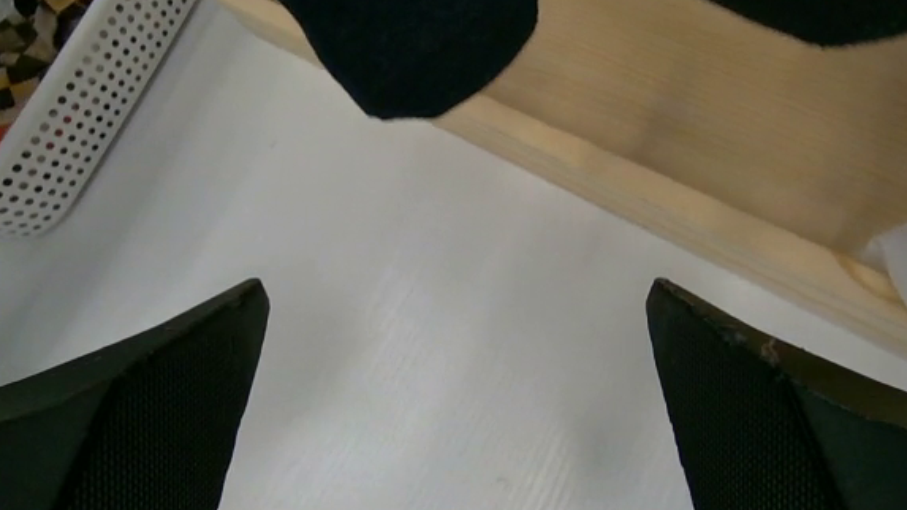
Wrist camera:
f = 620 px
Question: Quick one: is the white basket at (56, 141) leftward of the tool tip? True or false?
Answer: True

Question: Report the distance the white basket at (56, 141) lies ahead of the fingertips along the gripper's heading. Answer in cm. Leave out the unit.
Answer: 25.6

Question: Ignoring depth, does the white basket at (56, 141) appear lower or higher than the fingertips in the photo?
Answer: Higher

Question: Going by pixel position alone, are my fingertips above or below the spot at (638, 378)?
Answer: Above

